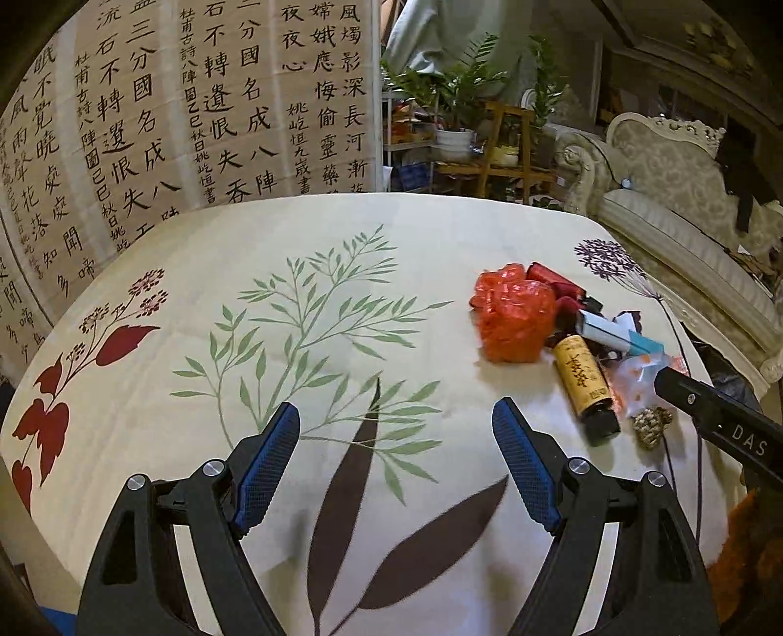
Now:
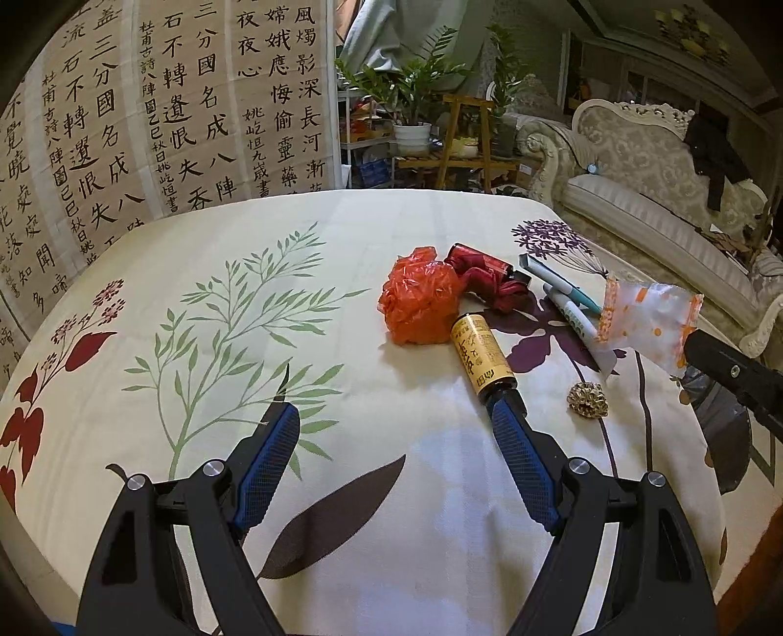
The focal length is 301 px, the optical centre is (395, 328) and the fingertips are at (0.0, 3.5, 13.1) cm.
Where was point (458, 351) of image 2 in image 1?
[562, 369]
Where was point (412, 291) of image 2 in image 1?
[517, 310]
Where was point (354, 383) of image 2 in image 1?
[452, 401]
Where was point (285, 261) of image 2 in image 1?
[356, 264]
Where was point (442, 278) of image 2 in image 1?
[545, 299]
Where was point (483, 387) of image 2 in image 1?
[587, 406]
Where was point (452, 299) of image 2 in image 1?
[551, 320]
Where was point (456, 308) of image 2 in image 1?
[551, 329]
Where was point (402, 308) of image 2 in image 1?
[505, 326]
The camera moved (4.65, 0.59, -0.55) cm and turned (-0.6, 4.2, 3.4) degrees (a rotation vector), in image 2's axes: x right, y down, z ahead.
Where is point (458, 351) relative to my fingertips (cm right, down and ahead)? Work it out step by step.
Match in image 1: (562, 369)
Lens distortion: too large to triangulate
Estimated depth: about 17.9 cm
Right of the camera = (x - centre x) * depth / focal length = (458 - 395) * 17.9 / 301 = 3.7 cm
Down from the camera = (y - centre y) * depth / focal length = (351 - 328) * 17.9 / 301 = 1.4 cm
Offset = (right, down, depth) - fingertips = (3.7, 1.4, 17.9) - (0.0, 3.5, 13.1) = (3.7, -2.1, 4.8) cm
If I closed now, would that point be between the fingertips? no
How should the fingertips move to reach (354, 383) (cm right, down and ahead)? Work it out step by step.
Match in image 1: (452, 401)
Lens distortion: small
With the camera's turn undone = (452, 401) rotated by (0.6, -4.2, -3.4) degrees = (433, 394)
Shift in x = 433 - 354 = 79 px
Pixels from centre = 433 - 395 = 38 px
Depth = (focal length * move right - pixels from centre * move ahead) / shift = (301 * 4.65 - 38 * (-0.55)) / 79 = (1399.65 - (-20.9)) / 79 = 1420.55 / 79 = 18.0 cm
Right of the camera = (x - centre x) * depth / focal length = (354 - 395) * 18.0 / 301 = -2.5 cm
Down from the camera = (y - centre y) * depth / focal length = (383 - 328) * 18.0 / 301 = 3.3 cm
Offset = (right, down, depth) - fingertips = (-2.5, 3.3, 18.0) - (0.0, 3.5, 13.1) = (-2.5, -0.2, 4.9) cm
If I closed now, would that point be between the fingertips? no
